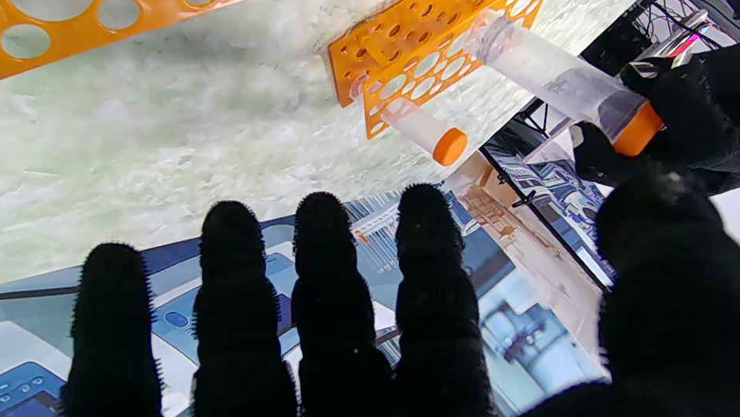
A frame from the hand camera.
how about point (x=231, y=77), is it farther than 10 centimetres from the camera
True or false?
true
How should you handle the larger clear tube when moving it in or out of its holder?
Grip it gently but securely and move it straight along its length so that it doesn't catch on the holder or get squeezed.
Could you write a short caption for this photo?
Black-gloved fingers reach into view near plastic tubes and an orange rack on a pale, mottled surface.
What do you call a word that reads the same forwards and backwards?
A palindrome
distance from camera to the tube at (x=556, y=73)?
24.9 centimetres
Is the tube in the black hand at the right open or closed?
It is closed with a screw-on style cap.
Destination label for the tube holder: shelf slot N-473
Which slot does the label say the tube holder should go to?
The tube holder should go to shelf slot N-473.
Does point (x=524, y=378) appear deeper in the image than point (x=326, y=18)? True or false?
true
